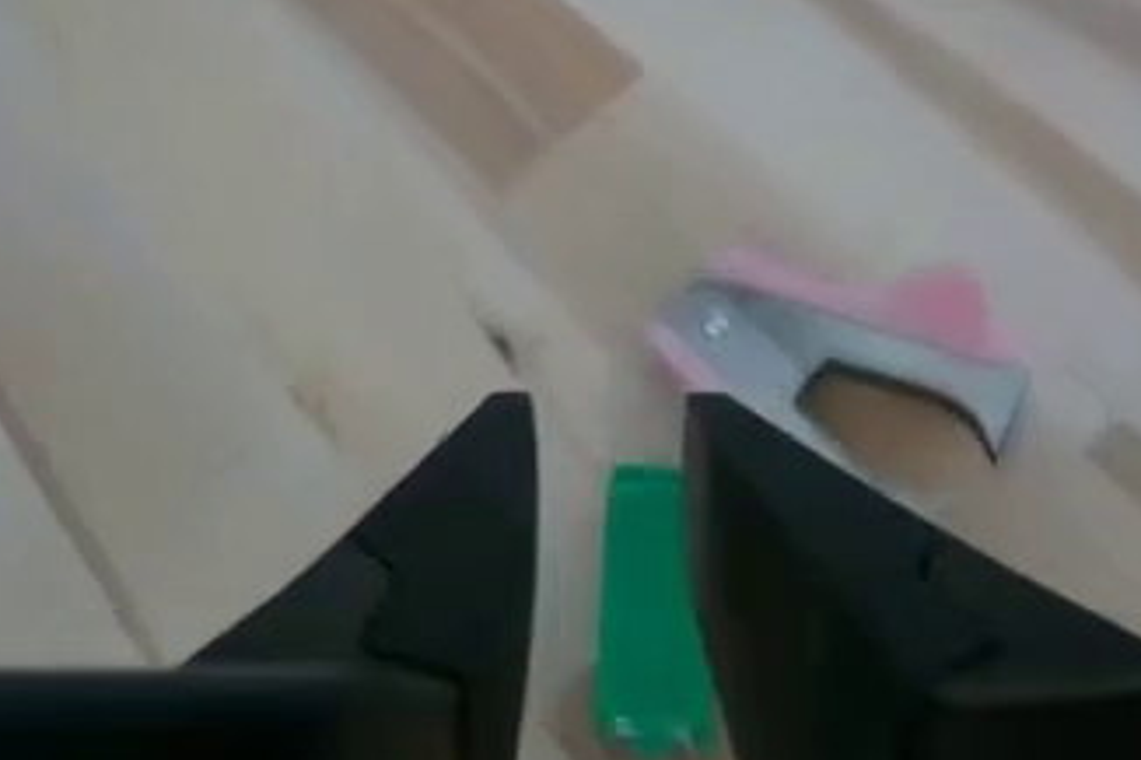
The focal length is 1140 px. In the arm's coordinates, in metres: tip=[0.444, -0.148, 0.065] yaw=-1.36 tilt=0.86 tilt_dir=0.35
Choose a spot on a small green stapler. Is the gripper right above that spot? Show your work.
Small green stapler: pixel (649, 618)
Spot straight below the gripper: (650, 567)
Offset right in the image ~ -0.001 m
Offset up in the image ~ -0.007 m
Image right, in the arm's axes = (cos(yaw), sin(yaw)) = (cos(-1.36), sin(-1.36)) = (0.209, -0.978)
Image up, in the arm's axes = (-sin(yaw), cos(yaw)) = (0.978, 0.209)
Move = offset right * image right + offset up * image up = -0.001 * (0.209, -0.978) + (-0.007) * (0.978, 0.209) = (-0.007, 0.000) m
Goal = tip + move = (0.444, -0.148) + (-0.007, 0.000) = (0.437, -0.148) m
Length of the move = sqrt((-0.007)**2 + 0.000**2) = 0.007 m
Lined up (within 0.02 m)? 0.007 < 0.02, so yes
